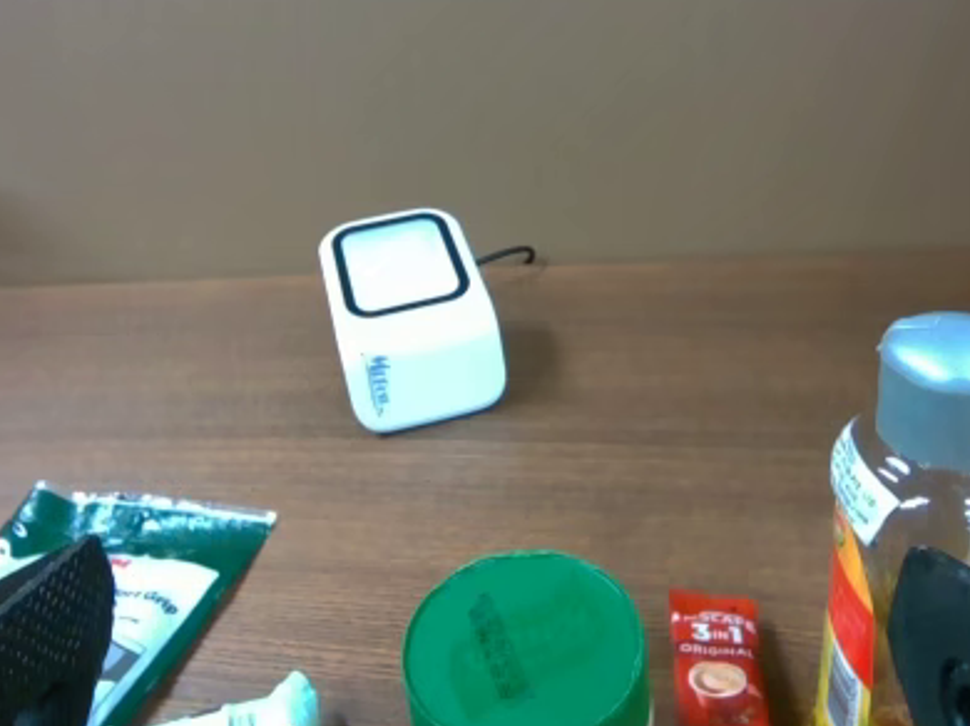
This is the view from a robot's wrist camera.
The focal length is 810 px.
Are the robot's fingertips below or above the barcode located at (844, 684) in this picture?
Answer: The robot's fingertips appear above the barcode located at (844, 684) in the picture.
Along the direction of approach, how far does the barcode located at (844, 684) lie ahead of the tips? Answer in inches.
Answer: 3.4 inches.
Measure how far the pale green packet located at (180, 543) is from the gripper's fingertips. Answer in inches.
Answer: approx 13.3 inches
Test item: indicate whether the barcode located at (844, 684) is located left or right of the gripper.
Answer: right
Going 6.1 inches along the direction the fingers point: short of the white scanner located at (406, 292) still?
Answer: Yes.
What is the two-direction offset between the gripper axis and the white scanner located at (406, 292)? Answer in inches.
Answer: It's 2.2 inches left and 4.7 inches down in the gripper's frame.
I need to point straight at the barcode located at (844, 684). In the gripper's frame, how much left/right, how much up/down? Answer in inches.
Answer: The alignment correction needed for the barcode located at (844, 684) in the gripper's own frame is 3.7 inches right and 4.8 inches down.
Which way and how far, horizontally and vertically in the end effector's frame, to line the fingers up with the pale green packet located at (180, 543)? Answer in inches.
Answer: You'd move 6.1 inches left and 7.8 inches down.
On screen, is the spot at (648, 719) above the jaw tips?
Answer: No.
